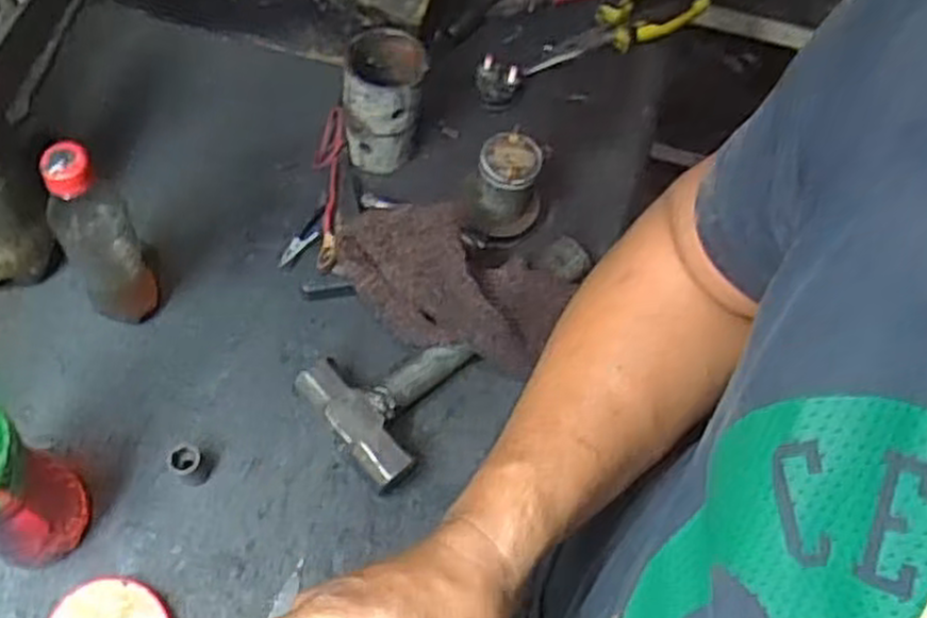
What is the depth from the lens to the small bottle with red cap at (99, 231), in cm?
63.6
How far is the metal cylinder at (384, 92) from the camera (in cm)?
74.0
